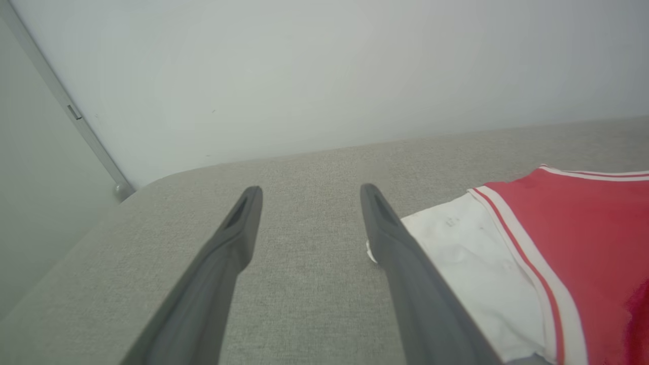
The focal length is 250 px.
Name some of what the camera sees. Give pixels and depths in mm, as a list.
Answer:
- pale wall (324, 76): 510 mm
- garment (583, 227): 189 mm

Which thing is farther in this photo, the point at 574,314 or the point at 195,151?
the point at 195,151

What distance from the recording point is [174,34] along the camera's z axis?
48.1 cm

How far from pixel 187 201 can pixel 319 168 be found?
0.603 ft

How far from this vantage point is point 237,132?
0.59 meters

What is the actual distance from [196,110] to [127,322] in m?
0.48

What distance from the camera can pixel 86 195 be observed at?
57.7 cm

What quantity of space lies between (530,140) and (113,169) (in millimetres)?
907

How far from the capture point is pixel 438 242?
20.2 cm

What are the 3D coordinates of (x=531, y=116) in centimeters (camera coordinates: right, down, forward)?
(45.6, -12.6, 52.8)

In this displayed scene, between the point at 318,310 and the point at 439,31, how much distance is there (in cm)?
51.0

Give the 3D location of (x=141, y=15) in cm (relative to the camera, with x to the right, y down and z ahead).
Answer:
(-35.3, -30.8, 46.4)

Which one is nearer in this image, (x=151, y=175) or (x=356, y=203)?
(x=356, y=203)

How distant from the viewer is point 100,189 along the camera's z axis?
61.3 centimetres

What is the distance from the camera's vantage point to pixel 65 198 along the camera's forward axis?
52.8 centimetres

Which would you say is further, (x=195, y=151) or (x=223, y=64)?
(x=195, y=151)

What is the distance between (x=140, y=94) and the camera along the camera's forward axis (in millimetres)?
550

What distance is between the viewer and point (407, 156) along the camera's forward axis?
334 mm
